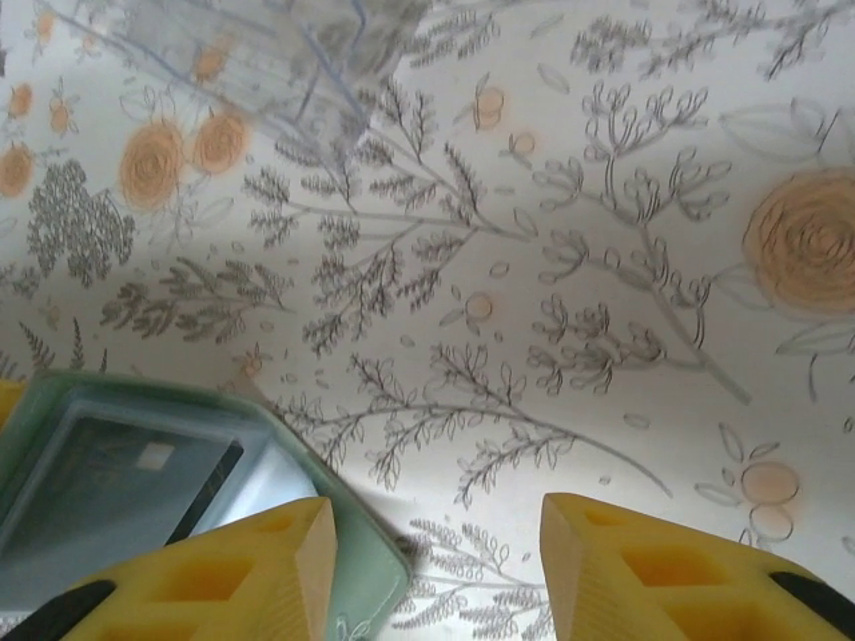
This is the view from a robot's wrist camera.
how far forward along the approach axis is the dark card seen at (123, 492) relative to the finger tips
Answer:
61mm.
Checking alignment with the dark card seen at (123, 492): does the arm go left or right?
Answer:
Left.
